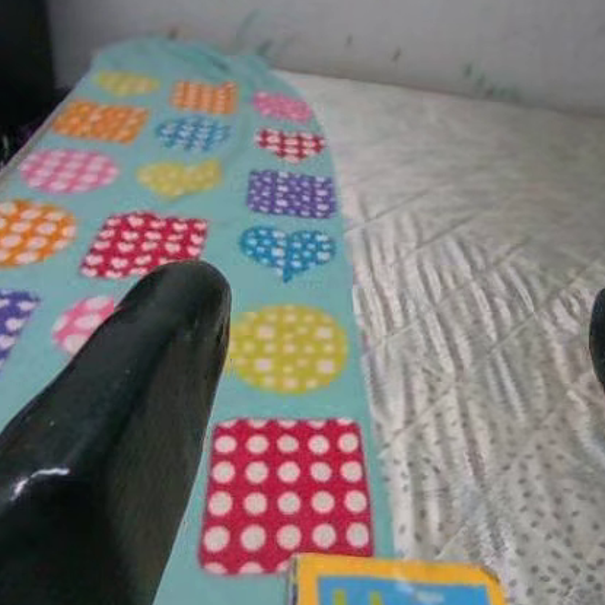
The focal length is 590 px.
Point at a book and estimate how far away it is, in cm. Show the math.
Pixel: (394, 589)
Endpoints: (293, 584), (500, 584)
Size in the image = 500 − 293 = 207 px
Real size ≈ 15.7 cm
Depth = focal length × real size ÷ size in the image = 590 × 15.7 ÷ 207 = 44.7 cm
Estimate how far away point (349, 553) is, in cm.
45.0
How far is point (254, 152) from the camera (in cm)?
96.5
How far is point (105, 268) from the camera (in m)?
0.662
